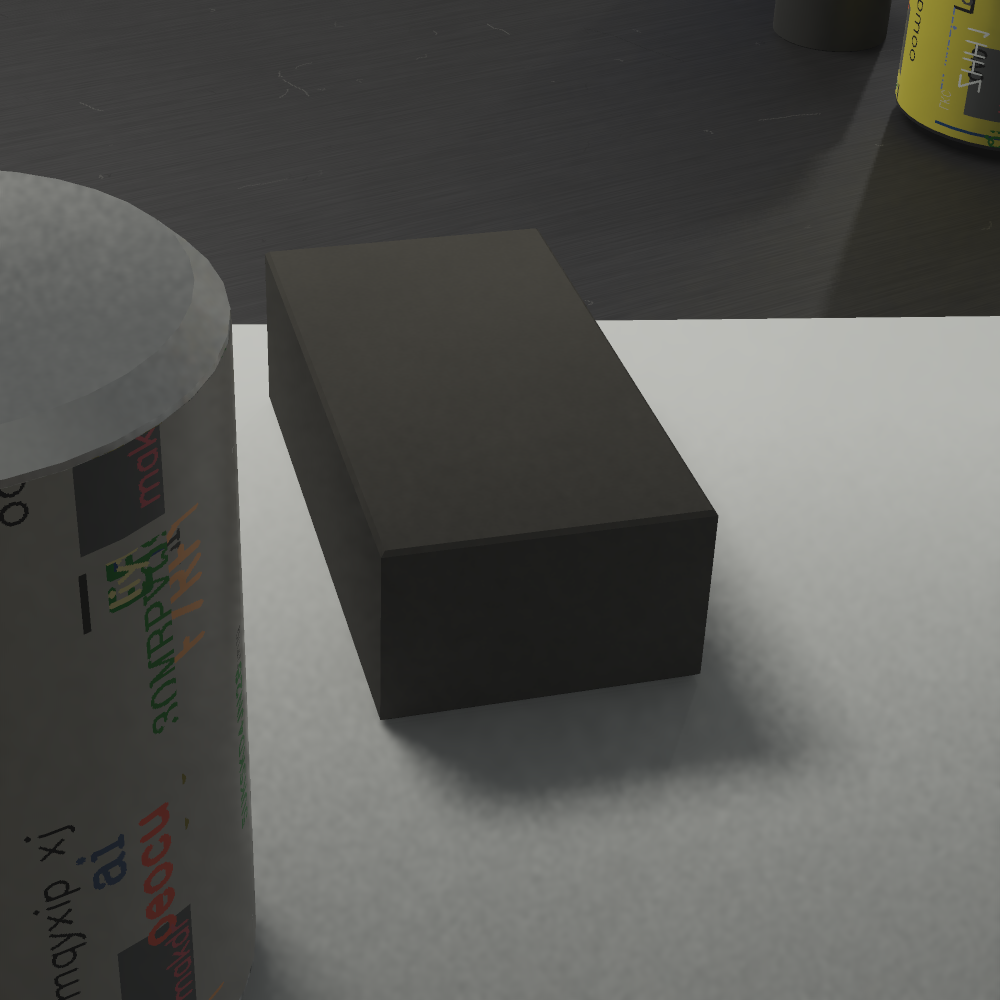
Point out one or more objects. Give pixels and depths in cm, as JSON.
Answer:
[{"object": "box", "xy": [483, 474], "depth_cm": 34.6}]

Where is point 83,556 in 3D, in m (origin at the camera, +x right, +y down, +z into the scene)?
(-0.045, 0.006, 0.222)

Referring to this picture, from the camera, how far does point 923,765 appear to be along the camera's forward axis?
0.342m

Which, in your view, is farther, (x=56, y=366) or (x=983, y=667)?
(x=983, y=667)

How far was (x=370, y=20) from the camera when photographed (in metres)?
0.651

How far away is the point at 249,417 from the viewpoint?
425mm

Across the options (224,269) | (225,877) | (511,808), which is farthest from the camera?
(224,269)

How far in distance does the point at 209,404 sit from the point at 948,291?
316mm

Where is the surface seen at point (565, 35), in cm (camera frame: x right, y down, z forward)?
(2.1, -14.5, 64.6)

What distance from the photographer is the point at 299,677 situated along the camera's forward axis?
0.355 metres

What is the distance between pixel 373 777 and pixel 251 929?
4.9 centimetres

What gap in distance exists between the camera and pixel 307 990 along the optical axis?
0.971ft

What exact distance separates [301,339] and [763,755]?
4.54 inches

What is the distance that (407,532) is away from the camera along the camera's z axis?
0.331 metres

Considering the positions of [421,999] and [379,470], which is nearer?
[421,999]

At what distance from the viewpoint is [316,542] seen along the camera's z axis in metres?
0.389

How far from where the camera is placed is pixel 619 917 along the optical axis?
0.310 m

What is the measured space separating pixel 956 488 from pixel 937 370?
0.155 ft
